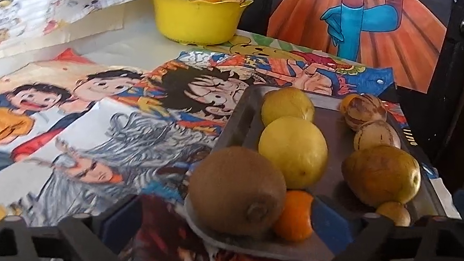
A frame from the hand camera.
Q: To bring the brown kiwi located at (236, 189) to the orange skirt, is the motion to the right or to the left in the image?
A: Right
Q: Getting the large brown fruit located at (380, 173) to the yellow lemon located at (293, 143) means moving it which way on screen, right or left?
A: Left
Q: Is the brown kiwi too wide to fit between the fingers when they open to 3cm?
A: Yes
